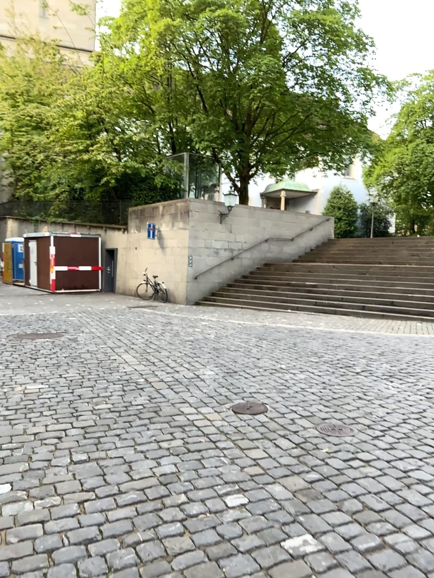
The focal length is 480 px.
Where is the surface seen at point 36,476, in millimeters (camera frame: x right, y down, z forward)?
(-1053, 1097, 2805)

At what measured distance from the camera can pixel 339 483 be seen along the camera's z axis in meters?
2.75

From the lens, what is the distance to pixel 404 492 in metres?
2.64

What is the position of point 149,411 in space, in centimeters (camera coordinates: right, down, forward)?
(-57, 103, 405)

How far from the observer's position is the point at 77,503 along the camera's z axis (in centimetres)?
250

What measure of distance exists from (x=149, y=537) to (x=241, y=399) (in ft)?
7.49

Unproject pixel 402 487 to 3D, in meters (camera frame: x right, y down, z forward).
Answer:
(1.03, 1.12, 2.70)

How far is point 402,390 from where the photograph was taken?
4.70 m

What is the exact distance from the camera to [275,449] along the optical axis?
3.25 m

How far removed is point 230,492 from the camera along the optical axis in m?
2.62

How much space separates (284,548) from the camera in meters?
2.12

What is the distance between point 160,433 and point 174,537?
1344mm

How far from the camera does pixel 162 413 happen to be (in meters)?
4.00

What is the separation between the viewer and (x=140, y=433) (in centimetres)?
351
